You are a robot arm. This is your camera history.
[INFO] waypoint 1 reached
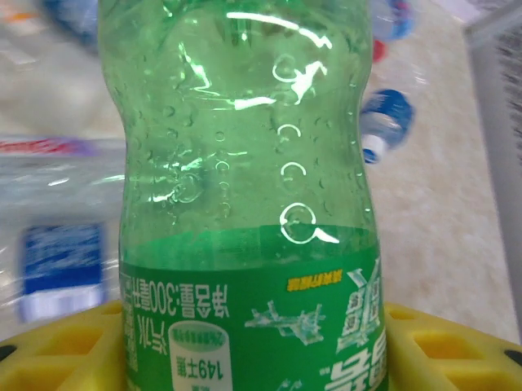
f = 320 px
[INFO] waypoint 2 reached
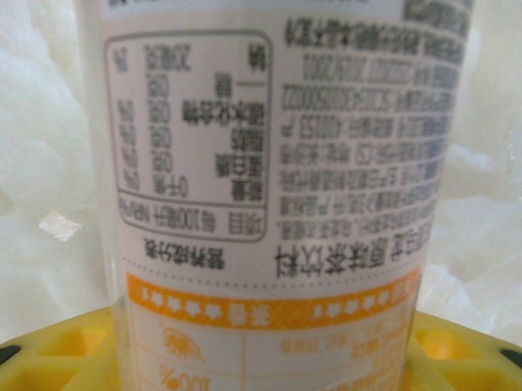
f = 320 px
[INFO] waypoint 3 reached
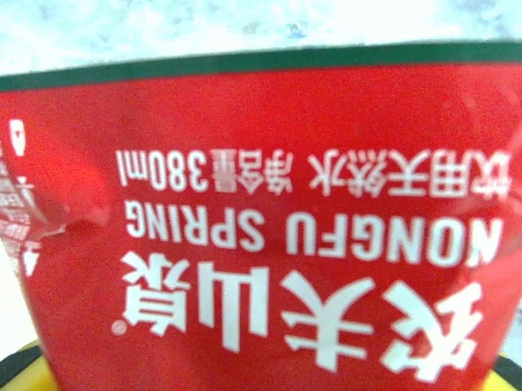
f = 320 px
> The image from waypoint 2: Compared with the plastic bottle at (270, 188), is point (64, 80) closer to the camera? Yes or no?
no
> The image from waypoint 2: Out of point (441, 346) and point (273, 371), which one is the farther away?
point (441, 346)
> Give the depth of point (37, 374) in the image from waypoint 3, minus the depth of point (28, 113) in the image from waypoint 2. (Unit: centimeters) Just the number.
-2.8
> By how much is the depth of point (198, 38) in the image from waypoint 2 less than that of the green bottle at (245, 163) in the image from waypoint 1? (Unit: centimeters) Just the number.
2.8
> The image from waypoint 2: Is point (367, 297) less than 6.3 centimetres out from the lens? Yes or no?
yes
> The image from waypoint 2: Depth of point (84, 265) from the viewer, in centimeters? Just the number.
9.7
